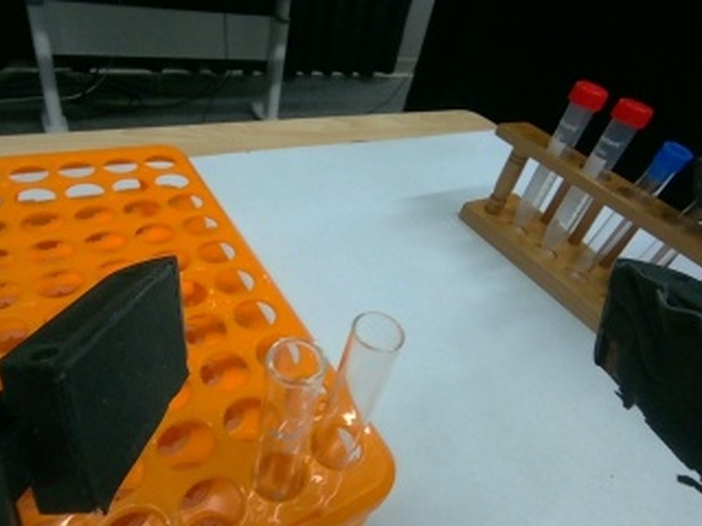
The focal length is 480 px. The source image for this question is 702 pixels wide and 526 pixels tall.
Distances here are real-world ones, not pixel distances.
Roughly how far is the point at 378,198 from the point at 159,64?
1.957 m

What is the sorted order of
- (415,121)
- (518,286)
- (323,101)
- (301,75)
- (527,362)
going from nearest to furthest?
(527,362) → (518,286) → (415,121) → (323,101) → (301,75)

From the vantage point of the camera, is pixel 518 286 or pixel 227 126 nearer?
pixel 518 286

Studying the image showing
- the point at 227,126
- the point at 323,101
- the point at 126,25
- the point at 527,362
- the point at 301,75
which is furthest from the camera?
the point at 301,75

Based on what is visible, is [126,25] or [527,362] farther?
[126,25]

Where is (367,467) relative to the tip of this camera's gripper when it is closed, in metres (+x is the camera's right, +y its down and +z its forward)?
(-0.003, 0.062, 0.048)

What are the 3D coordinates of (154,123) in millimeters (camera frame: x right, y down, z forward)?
(-698, -496, 1684)

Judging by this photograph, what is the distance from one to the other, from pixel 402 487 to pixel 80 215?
200 mm

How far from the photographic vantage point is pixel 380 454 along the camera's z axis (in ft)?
0.545

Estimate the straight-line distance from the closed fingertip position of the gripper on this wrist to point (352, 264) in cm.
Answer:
21.0

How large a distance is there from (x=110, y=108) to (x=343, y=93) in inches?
41.85

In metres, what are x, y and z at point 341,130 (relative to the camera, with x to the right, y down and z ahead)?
(-0.011, -0.150, 0.537)

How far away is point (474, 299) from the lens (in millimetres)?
324

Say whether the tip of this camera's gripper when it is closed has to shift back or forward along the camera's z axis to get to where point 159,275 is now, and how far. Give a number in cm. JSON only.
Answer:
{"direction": "back", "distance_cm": 3.2}

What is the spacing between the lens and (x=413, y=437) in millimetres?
230

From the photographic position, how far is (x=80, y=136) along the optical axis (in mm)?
410

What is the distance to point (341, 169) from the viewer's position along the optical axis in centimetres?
42.5

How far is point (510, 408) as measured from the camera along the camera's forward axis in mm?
257

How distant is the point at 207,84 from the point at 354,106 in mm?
657

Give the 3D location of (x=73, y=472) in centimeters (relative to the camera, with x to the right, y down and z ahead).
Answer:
(-3.6, 2.7, 6.1)

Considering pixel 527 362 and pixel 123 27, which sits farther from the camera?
pixel 123 27

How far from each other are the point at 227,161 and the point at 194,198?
0.138 metres

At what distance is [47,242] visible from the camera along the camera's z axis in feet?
0.694

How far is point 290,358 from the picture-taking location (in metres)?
0.125

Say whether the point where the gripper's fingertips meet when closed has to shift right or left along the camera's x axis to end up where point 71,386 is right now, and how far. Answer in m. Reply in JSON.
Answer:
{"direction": "left", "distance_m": 0.043}

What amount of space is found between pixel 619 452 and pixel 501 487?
0.078 meters

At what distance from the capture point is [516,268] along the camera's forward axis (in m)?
0.365
